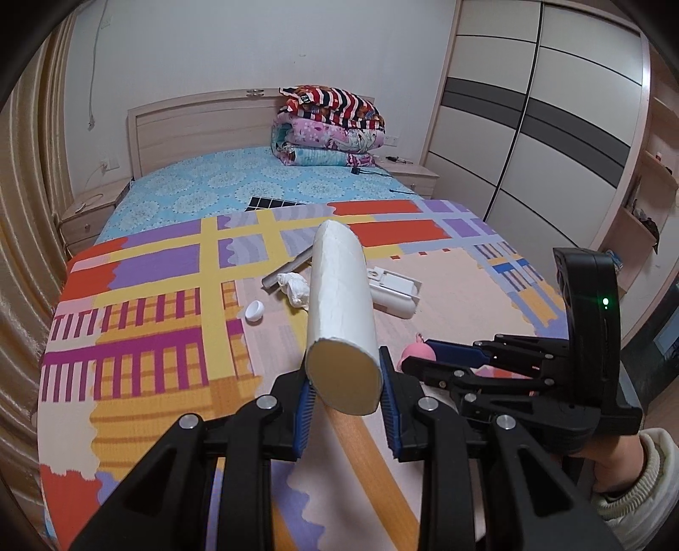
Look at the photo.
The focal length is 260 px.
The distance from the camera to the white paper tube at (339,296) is 9.8 centimeters.
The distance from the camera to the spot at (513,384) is 12.2 centimeters.
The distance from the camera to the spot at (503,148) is 144.2 centimeters.
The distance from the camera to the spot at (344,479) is 15.5 centimeters.
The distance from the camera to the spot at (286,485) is 14.4 centimeters.
